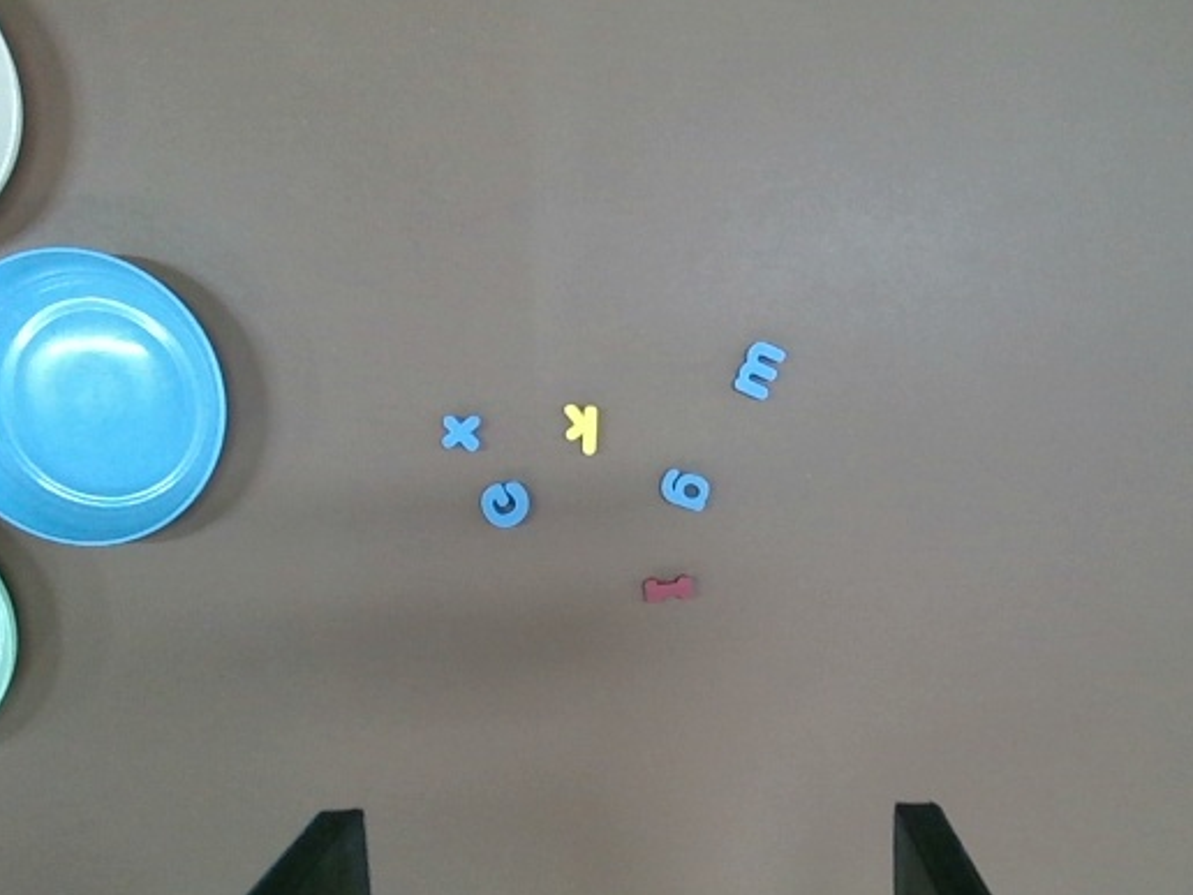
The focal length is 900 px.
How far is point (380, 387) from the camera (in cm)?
61.6
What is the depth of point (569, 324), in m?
0.61
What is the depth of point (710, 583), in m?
0.64
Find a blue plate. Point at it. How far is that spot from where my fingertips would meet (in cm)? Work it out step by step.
Where the fingertips would meet: pixel (630, 822), depth ≈ 16.4 cm
Blue plate: pixel (86, 398), depth ≈ 61.1 cm
Ahead = object depth - fingertip depth = 61.1 - 16.4 = 44.7 cm
Right of the fingertips ≈ -40.5 cm
Down from the fingertips ≈ -12.7 cm
Total distance = √(ahead² + right² + down²) = √(44.7² + (-40.5)² + (-12.7)²) = 61.6 cm
